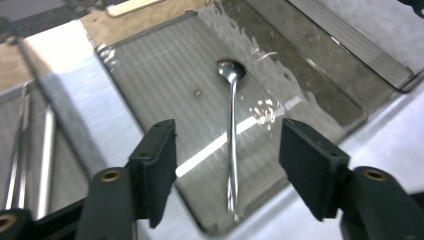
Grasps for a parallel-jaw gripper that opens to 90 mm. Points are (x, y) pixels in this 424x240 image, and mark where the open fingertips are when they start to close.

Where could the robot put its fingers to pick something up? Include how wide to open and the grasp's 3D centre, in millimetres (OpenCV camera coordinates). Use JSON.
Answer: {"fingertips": [[215, 81], [248, 66]], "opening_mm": 50, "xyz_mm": [25, -57, 268]}

